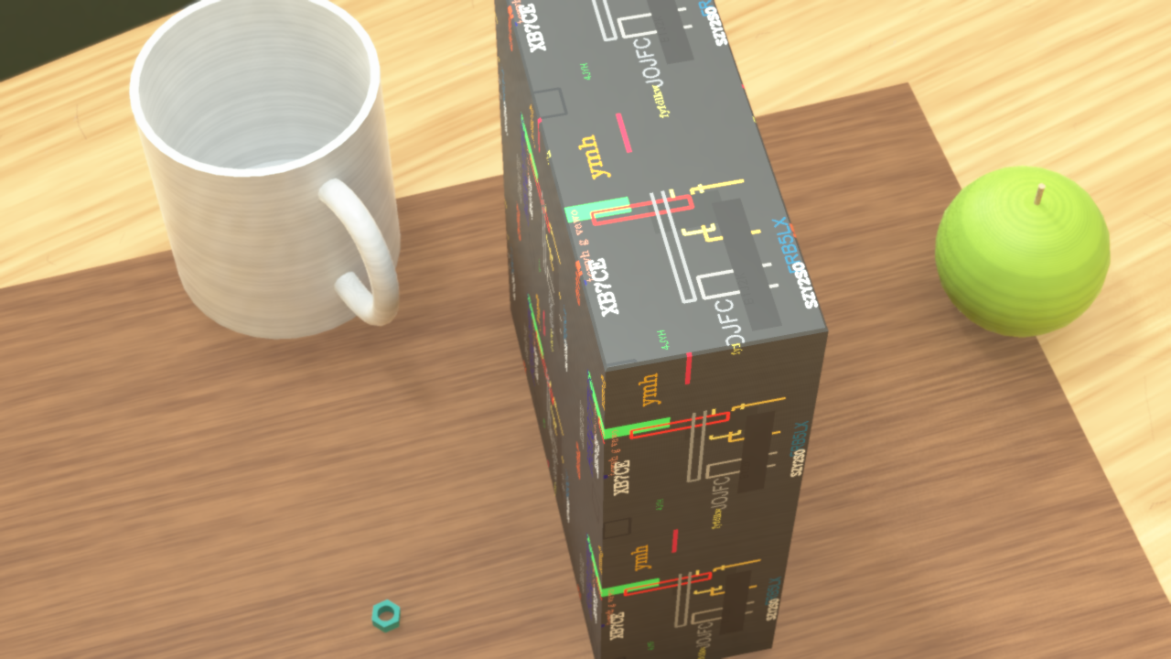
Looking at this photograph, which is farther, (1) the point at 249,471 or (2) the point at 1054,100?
(2) the point at 1054,100

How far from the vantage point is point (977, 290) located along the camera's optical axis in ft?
2.52

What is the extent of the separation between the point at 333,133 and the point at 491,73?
0.292 ft

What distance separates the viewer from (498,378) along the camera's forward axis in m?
0.79

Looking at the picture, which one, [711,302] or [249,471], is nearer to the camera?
[711,302]

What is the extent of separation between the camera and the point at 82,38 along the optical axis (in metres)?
1.13

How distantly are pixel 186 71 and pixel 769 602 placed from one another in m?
0.30

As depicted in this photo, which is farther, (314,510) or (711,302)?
(314,510)

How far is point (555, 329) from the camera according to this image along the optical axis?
65.6 cm

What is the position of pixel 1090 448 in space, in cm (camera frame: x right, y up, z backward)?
(19.3, -4.6, -77.5)

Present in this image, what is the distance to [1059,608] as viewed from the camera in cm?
73.7

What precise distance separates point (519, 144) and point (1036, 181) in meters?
0.22

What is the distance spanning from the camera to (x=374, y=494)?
0.76 metres

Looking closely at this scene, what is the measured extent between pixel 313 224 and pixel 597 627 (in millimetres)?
184

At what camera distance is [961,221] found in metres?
0.77

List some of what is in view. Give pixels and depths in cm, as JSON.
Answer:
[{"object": "nut", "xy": [384, 609], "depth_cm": 73.4}]

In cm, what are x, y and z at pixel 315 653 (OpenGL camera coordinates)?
(-9.7, -11.6, -72.7)

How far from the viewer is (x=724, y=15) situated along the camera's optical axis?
90.3 cm
